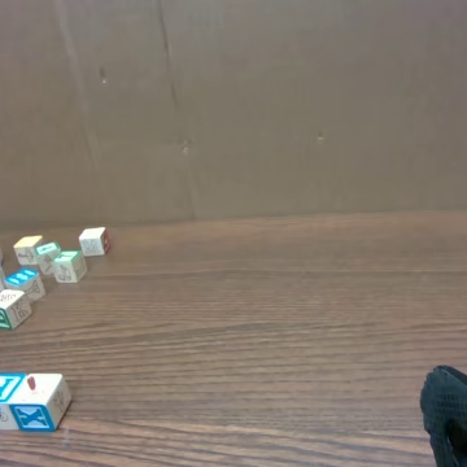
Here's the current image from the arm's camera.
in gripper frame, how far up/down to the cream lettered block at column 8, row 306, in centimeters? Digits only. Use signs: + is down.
18
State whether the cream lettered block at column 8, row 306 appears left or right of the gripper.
left
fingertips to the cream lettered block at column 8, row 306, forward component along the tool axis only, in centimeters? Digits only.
29
